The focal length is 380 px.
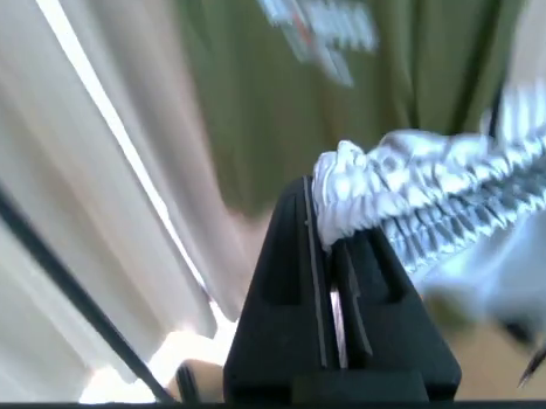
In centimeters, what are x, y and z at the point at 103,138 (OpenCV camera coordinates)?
(-26.4, -10.4, 60.8)

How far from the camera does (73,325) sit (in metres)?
0.83

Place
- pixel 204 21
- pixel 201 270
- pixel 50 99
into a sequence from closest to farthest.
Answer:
1. pixel 204 21
2. pixel 50 99
3. pixel 201 270

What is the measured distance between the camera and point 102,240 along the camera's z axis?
754mm

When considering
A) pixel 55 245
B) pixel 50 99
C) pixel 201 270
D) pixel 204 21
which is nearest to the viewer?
pixel 204 21

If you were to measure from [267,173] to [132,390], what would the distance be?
68.6 centimetres

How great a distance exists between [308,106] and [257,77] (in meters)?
0.09

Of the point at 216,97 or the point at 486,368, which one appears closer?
the point at 216,97

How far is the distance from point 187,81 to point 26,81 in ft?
0.76

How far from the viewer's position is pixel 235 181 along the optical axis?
657 millimetres

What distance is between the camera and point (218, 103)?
57.0cm

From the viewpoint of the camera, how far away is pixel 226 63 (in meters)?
0.53

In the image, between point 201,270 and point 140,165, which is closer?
point 140,165

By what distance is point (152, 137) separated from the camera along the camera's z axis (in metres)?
0.64

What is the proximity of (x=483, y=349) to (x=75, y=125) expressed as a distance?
94.3 centimetres

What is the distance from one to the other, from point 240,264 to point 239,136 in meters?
0.41

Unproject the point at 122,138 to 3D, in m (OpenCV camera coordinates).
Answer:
(-0.238, -0.105, 0.615)

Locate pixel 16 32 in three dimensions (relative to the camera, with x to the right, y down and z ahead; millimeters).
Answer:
(-332, -224, 509)

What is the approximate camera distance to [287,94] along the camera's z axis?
0.51 m

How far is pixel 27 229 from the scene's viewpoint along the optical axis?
1.353ft

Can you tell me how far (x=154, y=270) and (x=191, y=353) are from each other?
0.28m

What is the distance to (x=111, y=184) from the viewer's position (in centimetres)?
66.6

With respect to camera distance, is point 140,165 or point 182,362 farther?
point 182,362
